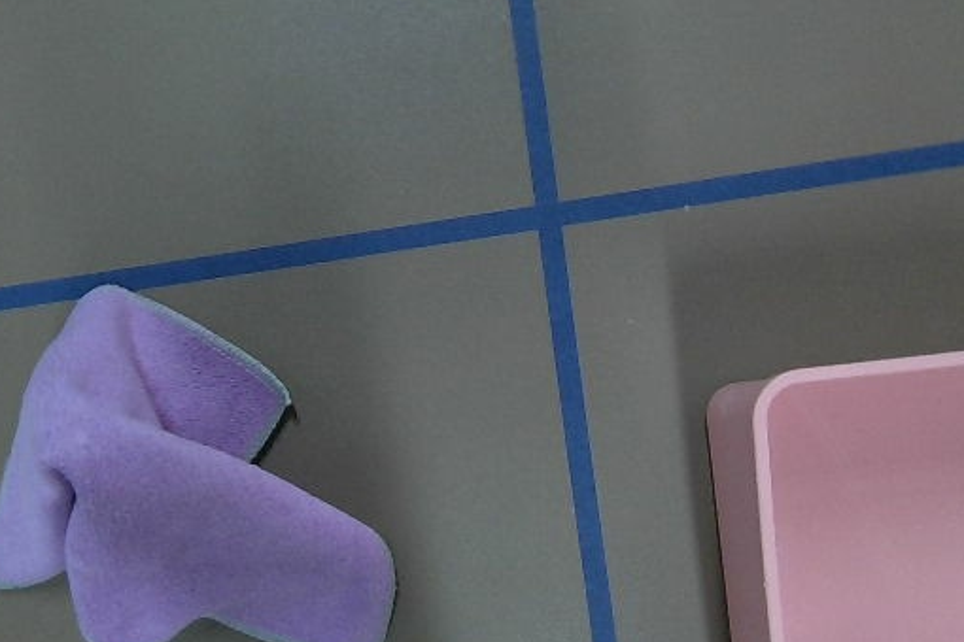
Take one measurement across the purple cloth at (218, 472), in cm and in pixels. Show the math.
Real size: about 12.4 cm
Endpoints: (169, 638), (252, 360)
Apparent size = sqrt((252 - 169)^2 + (638 - 360)^2) = 290 px
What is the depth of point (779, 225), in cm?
36.0
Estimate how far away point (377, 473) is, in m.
0.379
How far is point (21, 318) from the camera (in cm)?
38.8
